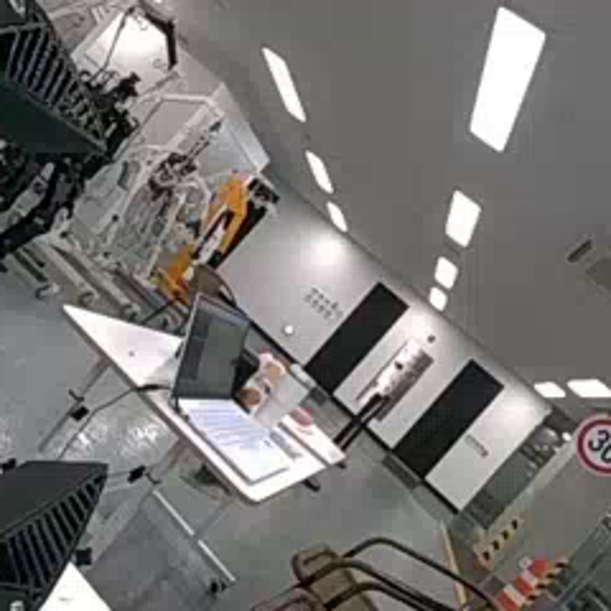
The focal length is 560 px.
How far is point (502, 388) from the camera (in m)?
8.931
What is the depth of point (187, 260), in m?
6.579
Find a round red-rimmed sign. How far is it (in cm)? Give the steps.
Position in the image: (604, 439)
Edges: (607, 416), (607, 474)
Span in the image = 474 - 416 = 58 px
Actual span: about 45.6 cm
Depth = focal length * actual span / span in the image = 560 * 45.6 / 58 = 440.3 cm
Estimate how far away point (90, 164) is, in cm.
331.6
